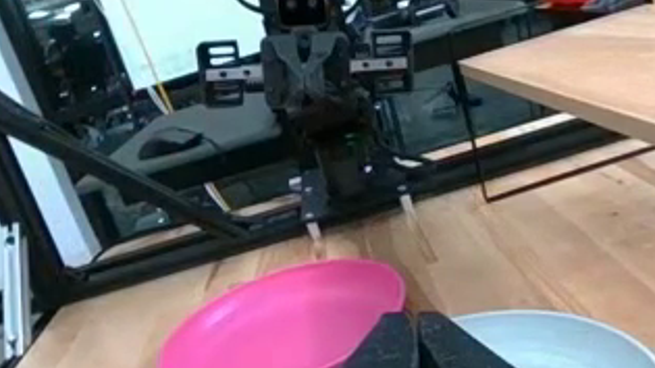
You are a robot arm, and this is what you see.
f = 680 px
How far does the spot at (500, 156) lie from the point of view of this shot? 79 cm.
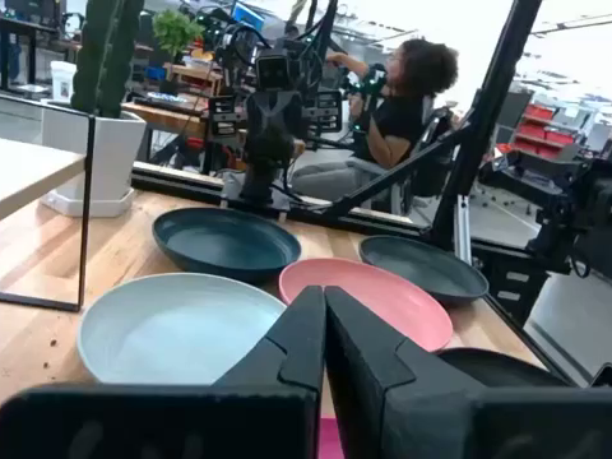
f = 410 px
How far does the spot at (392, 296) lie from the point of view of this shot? 56 cm.
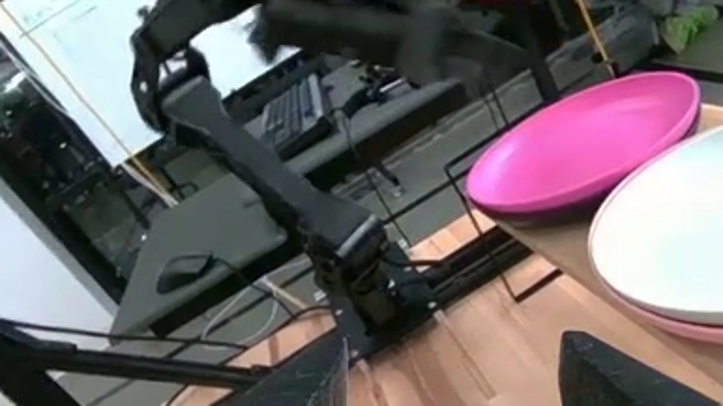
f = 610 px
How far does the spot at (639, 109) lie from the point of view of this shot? 52 cm.
